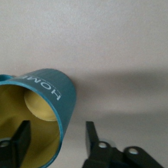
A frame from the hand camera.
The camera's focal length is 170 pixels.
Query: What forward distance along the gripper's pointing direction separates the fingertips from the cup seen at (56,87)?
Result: 0.009 m
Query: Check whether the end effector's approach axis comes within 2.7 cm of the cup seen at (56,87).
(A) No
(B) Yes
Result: A
